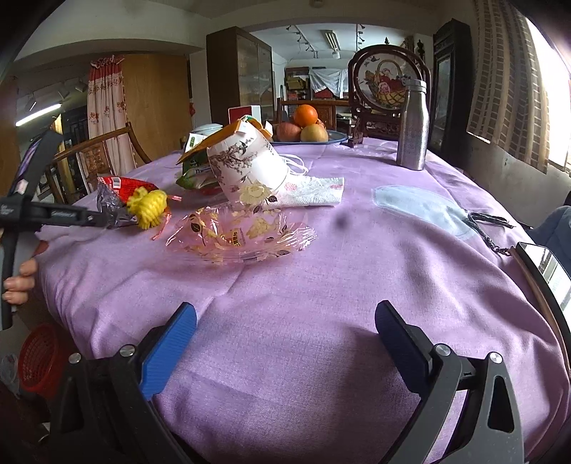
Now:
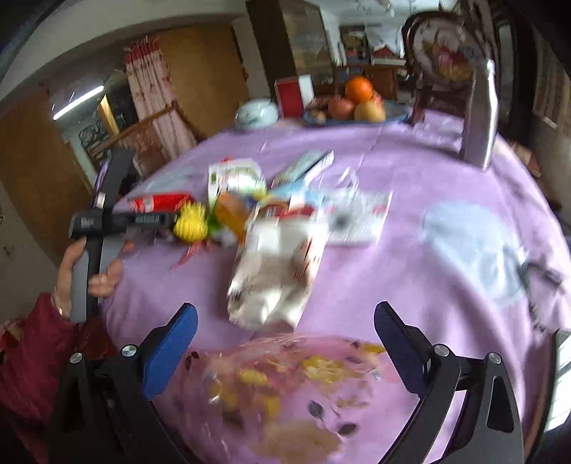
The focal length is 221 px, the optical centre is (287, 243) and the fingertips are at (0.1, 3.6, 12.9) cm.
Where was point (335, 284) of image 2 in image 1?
[311, 230]
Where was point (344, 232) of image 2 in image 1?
[308, 198]
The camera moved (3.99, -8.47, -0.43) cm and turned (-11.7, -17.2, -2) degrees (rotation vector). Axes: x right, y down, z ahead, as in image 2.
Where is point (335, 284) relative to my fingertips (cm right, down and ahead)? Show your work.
In image 1: (311, 230)
Lens distortion: small
Without the rotation = (311, 230) rotated by (11.7, 17.2, 2) degrees = (386, 182)
Shift in y = 182 - 284 = -102 px
Pixels from centre = 182 - 243 = -61 px
Depth = (focal length × move down - pixels from centre × move ahead) / shift = (221 × (-8.47) - (-61) × (-0.43)) / (-102) = (-1871.87 - 26.23) / (-102) = -1898.1 / (-102) = 18.6 cm
Right of the camera ≈ 4.2 cm
Down from the camera ≈ 3.6 cm
From the fingertips = (right, down, depth) - fingertips = (4.2, 3.6, 18.6) - (0.1, 3.6, 12.9) = (4.1, 0.0, 5.7) cm
Between the fingers? no
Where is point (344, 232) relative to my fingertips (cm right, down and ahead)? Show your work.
In image 1: (308, 198)
Lens distortion: small
Without the rotation = (308, 198) rotated by (11.7, 17.2, 2) degrees = (386, 144)
Shift in y = 144 - 232 = -88 px
Pixels from centre = 144 - 243 = -99 px
Depth = (focal length × move down - pixels from centre × move ahead) / shift = (221 × (-8.47) - (-99) × (-0.43)) / (-88) = (-1871.87 - 42.57) / (-88) = -1914.44 / (-88) = 21.8 cm
Right of the camera = (x - centre x) × depth / focal length = (344 - 287) × 21.8 / 221 = 5.6 cm
Down from the camera = (y - centre y) × depth / focal length = (232 - 243) × 21.8 / 221 = -1.1 cm
From the fingertips = (right, down, depth) - fingertips = (5.6, -1.1, 21.8) - (0.1, 3.6, 12.9) = (5.5, -4.7, 8.9) cm
Between the fingers? no
